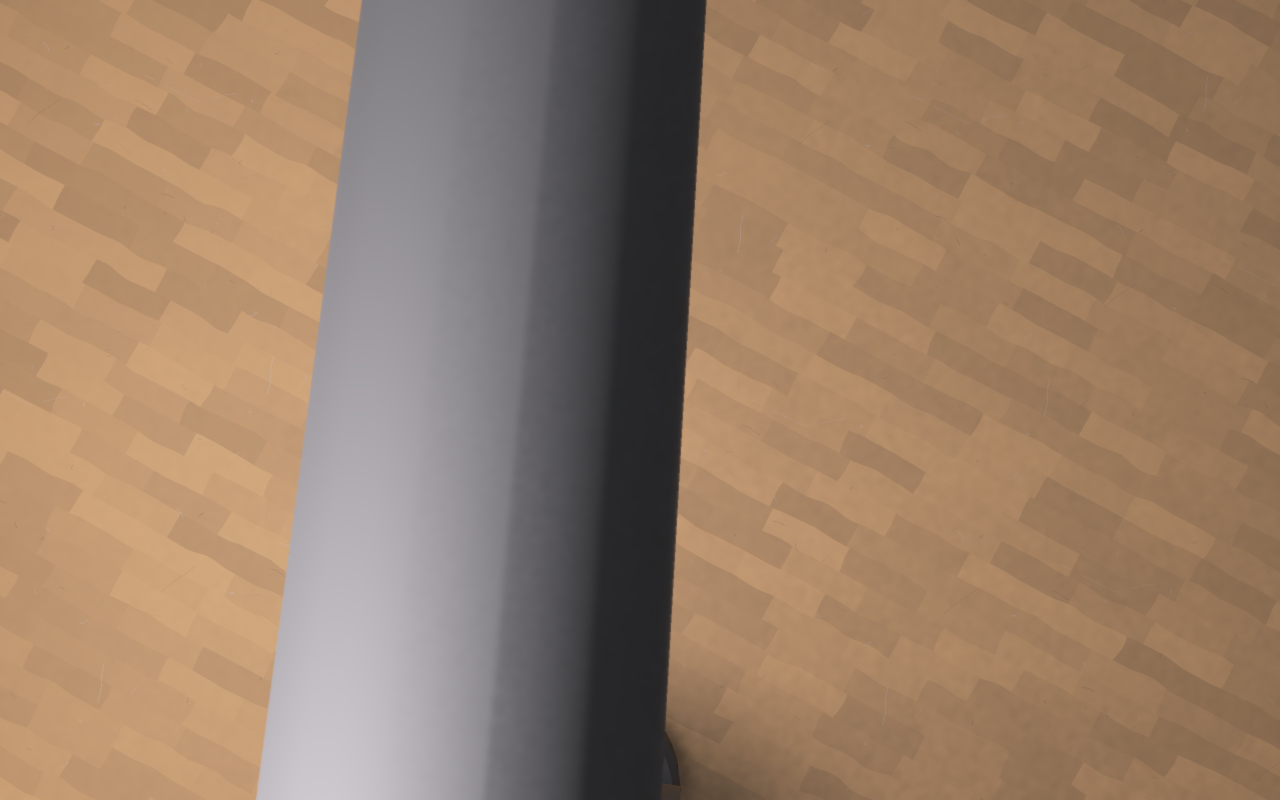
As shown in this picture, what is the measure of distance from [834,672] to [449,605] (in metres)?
0.591

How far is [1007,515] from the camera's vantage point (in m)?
0.755

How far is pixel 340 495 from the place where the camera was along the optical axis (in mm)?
194

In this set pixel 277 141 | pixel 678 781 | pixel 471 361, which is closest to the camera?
pixel 471 361

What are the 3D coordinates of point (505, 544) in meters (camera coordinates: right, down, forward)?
(-0.017, 0.019, 0.187)

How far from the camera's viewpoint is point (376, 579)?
0.616 ft

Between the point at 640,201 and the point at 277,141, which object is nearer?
the point at 640,201

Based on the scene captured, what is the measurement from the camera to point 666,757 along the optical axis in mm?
715

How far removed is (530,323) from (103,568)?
0.625m

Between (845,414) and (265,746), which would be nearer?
(265,746)

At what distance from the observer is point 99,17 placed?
0.767 m

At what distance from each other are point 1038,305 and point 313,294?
381 millimetres

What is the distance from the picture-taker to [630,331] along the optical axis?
0.204 metres

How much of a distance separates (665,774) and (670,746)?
0.057ft

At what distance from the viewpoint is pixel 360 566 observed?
0.621 ft

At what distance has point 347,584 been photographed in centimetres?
19.0

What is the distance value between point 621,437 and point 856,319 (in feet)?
1.883

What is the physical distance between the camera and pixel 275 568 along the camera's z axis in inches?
29.67

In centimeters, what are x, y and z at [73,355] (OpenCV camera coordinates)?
(-29.7, -2.3, 75.9)

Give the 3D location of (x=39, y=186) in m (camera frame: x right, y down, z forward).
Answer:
(-0.316, -0.112, 0.763)

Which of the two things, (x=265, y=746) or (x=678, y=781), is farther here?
(x=678, y=781)

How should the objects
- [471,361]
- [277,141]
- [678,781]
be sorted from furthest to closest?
[277,141], [678,781], [471,361]

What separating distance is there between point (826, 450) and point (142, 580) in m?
0.363
